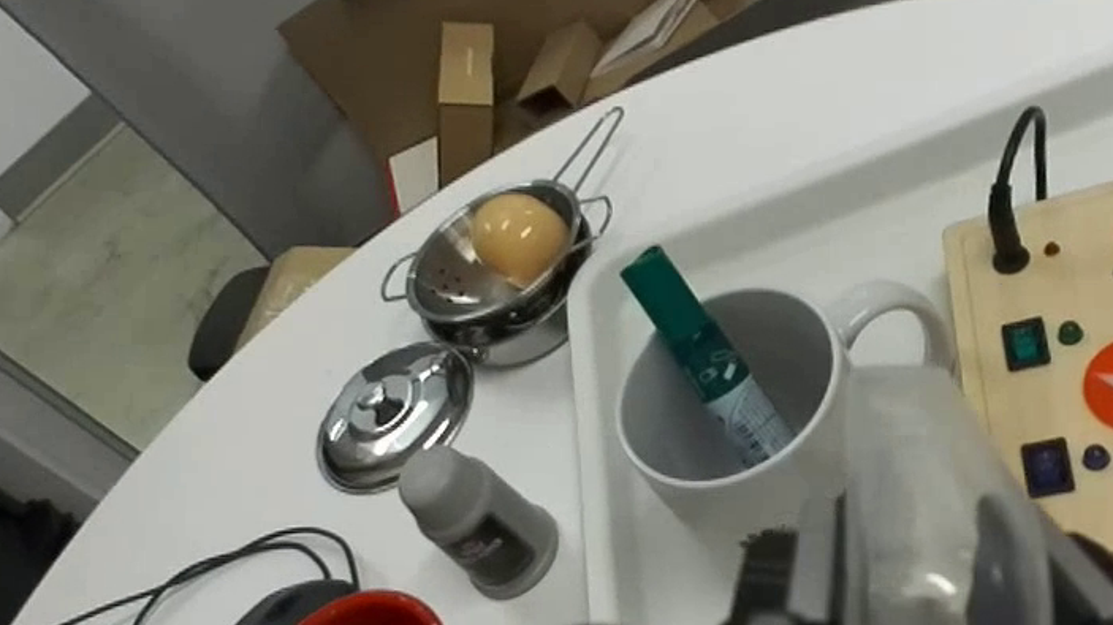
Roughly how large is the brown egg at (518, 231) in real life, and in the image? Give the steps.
True span ≈ 4.4 cm
Opposite edges: (492, 269), (541, 201)
Apparent span = sqrt((541 - 492)^2 + (269 - 201)^2) = 84 px
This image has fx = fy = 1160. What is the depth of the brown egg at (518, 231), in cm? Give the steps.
Depth = focal length * true span / apparent span = 1160 * 4.4 / 84 = 60.8 cm
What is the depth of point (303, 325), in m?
0.727
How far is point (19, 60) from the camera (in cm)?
300.6
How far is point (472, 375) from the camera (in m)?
0.628
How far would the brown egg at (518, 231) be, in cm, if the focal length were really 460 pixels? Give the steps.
Depth = focal length * true span / apparent span = 460 * 4.4 / 84 = 24.1 cm
